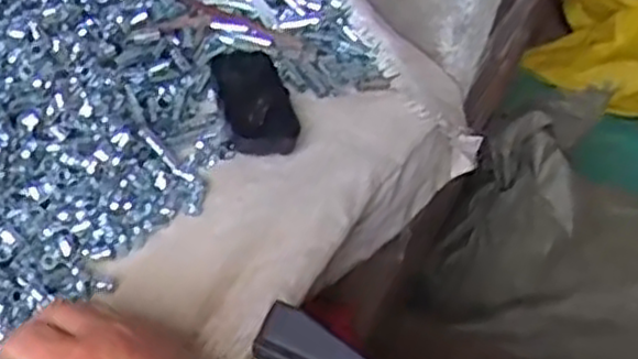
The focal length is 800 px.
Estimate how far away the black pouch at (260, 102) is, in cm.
62.0
